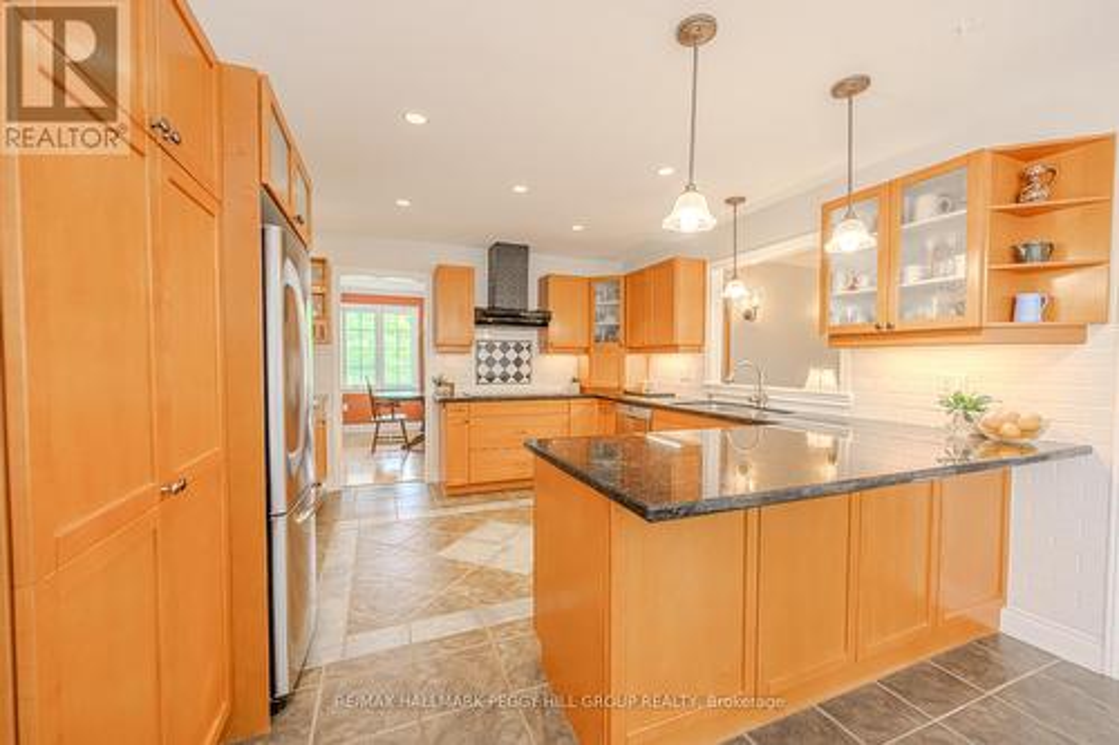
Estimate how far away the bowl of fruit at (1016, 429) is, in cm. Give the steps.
Edge pixels: (976, 423), (1045, 430)
Actual size ≈ 30.0 cm
Size in pixels = sqrt((1045 - 976)^2 + (430 - 423)^2) = 69 px
Focal length ≈ 450 px
Depth = focal length * actual size / size in pixels = 450 * 30.0 / 69 = 195.7 cm
